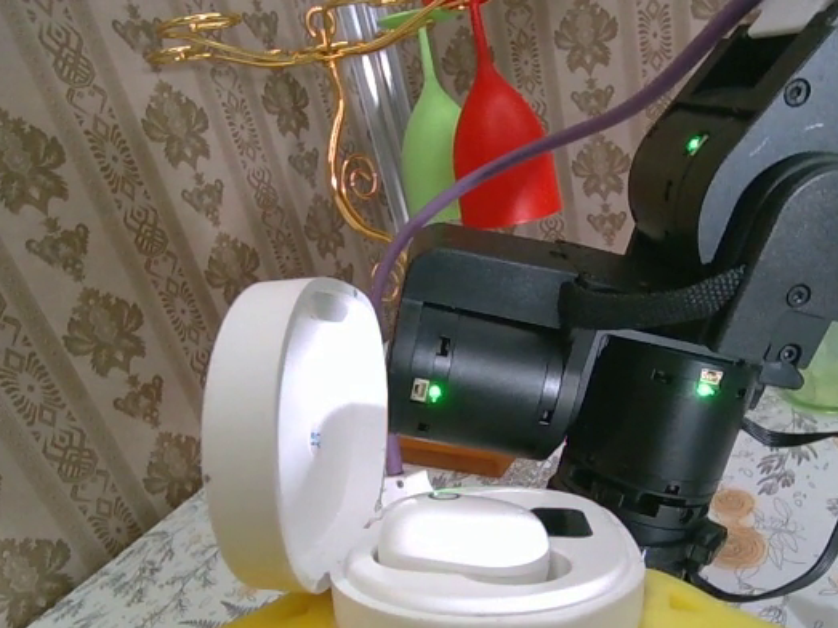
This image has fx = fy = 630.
How far away from the viewer does the earbud located at [468, 535] sit (m)? Tell me briefly. -> Depth: 0.072 meters.
I'm curious how long the earbud located at [468, 535] is. Answer in m. Tell me briefly. -> It's 0.020 meters long.
